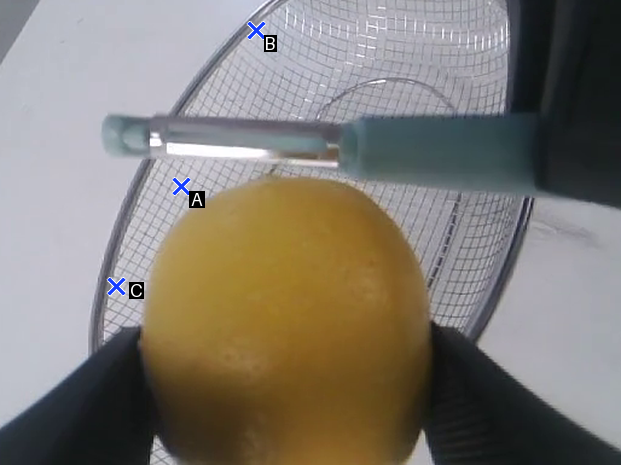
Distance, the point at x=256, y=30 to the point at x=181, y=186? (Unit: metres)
About 0.109 m
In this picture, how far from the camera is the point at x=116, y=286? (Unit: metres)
About 0.342 m
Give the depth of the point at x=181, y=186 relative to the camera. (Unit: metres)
About 0.377 m
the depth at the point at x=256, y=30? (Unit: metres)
About 0.367 m
